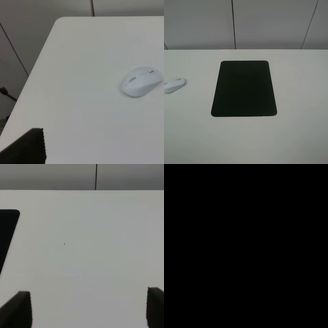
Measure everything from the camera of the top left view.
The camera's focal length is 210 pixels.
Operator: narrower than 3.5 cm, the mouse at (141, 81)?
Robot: No
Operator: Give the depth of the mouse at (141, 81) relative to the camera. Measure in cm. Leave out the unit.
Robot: 45.2
